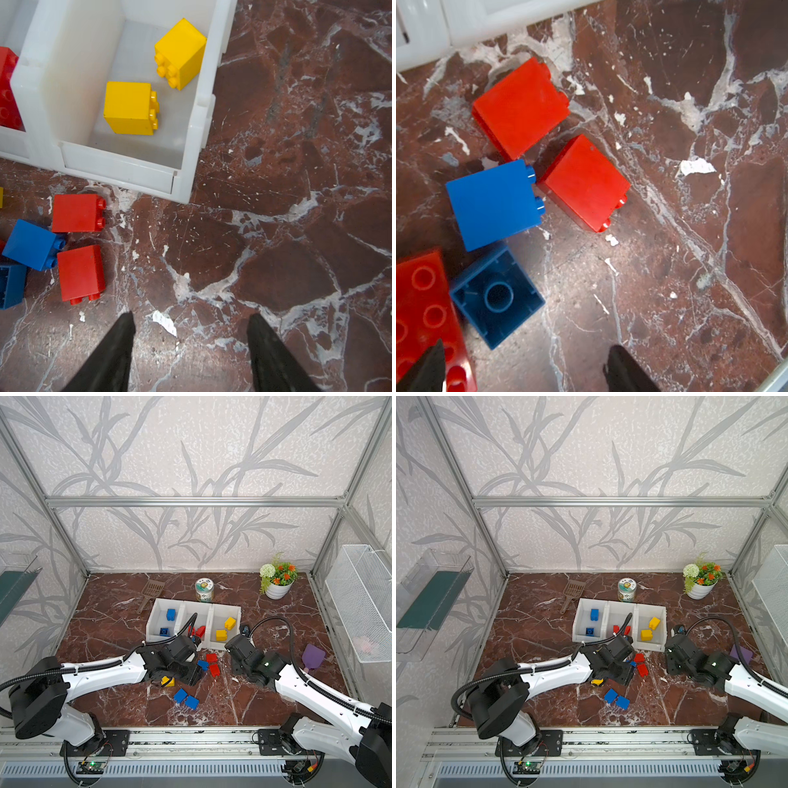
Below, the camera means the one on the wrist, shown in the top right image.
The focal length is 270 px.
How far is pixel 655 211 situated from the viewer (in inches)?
7.25

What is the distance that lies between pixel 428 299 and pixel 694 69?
0.20 meters

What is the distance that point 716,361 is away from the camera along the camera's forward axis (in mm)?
205

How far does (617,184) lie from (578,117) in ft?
0.14

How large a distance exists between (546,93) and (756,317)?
8.01 inches

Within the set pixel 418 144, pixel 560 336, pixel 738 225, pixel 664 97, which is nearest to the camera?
pixel 418 144

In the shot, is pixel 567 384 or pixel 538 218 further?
pixel 567 384

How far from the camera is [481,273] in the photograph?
119 millimetres

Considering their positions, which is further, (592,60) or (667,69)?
(667,69)

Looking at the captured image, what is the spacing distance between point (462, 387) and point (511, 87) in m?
0.13

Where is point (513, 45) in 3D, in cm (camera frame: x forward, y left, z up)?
(14.3, 4.2, 7.5)

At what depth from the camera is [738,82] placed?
216 mm

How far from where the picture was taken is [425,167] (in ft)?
0.40

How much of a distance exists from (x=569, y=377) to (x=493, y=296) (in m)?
0.07

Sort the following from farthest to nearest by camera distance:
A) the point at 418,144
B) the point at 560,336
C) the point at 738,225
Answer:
the point at 738,225 → the point at 560,336 → the point at 418,144

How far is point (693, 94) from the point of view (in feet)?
0.65

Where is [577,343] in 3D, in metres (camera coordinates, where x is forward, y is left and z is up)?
(0.159, 0.009, -0.080)

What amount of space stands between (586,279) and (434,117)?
0.384 feet

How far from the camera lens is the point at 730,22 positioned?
212mm

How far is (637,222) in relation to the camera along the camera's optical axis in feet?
0.58

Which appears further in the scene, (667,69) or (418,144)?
(667,69)

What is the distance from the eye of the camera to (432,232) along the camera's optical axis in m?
0.12

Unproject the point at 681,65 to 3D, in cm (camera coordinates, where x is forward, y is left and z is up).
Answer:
(19.4, -5.3, 7.6)
